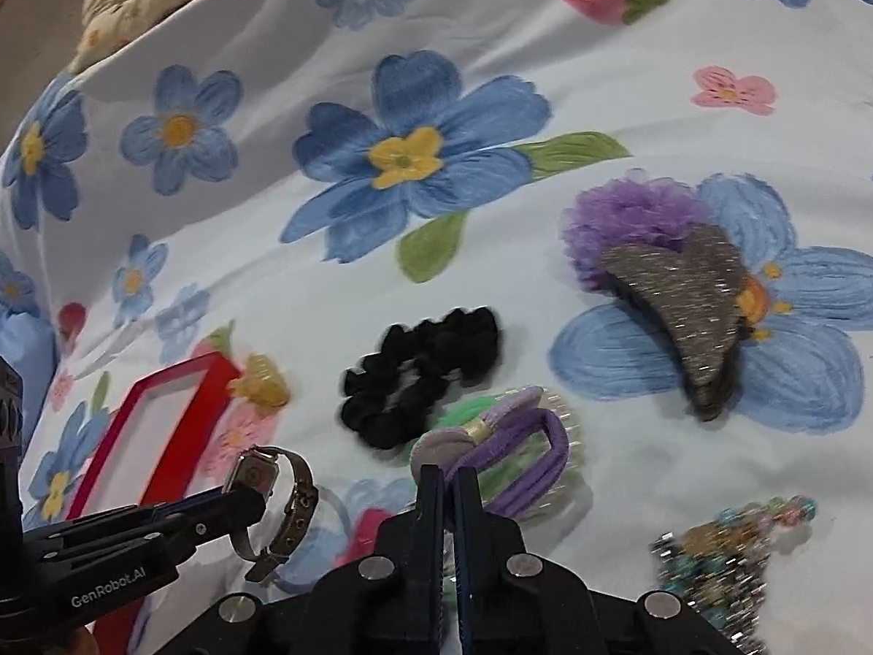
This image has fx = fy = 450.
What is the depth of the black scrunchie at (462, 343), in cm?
21.9
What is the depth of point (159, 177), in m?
0.45
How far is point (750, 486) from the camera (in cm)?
12.5
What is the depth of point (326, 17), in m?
0.37
